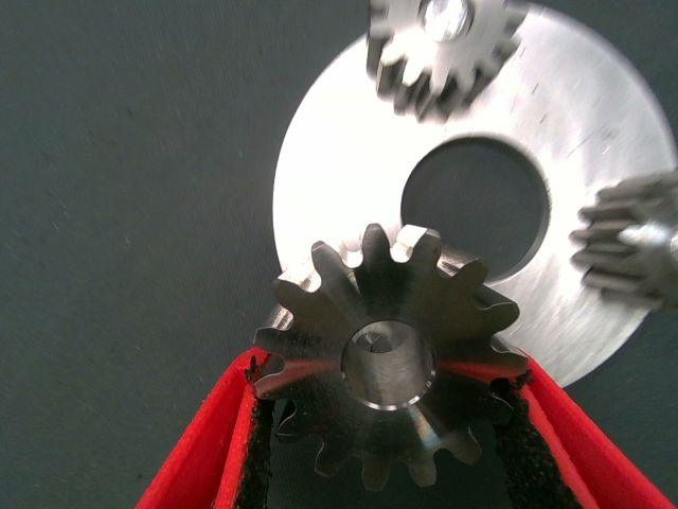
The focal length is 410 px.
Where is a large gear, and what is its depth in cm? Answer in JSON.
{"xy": [366, 391], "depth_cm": 7.7}
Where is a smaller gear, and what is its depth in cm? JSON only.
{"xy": [629, 255], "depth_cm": 11.7}
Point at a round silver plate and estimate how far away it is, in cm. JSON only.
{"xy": [568, 103], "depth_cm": 13.6}
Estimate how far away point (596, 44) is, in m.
0.14
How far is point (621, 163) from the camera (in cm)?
13.7
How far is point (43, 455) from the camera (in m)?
0.15
